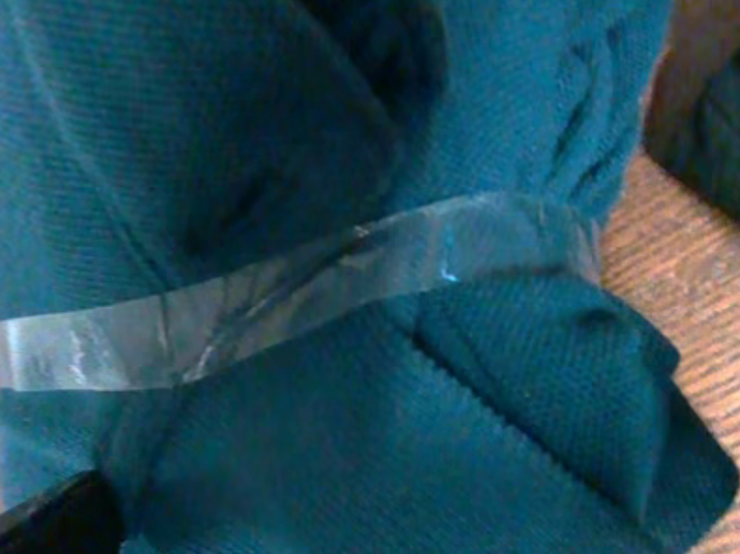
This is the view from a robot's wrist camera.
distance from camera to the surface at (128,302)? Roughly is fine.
Roughly 9 cm from the viewpoint.
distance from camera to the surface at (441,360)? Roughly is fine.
Roughly 8 cm from the viewpoint.
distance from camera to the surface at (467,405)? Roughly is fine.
Roughly 8 cm from the viewpoint.
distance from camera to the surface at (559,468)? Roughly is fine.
Roughly 8 cm from the viewpoint.
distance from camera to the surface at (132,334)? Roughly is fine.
Roughly 9 cm from the viewpoint.
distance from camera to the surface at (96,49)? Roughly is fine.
Roughly 8 cm from the viewpoint.
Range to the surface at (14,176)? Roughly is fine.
That's 9 cm.
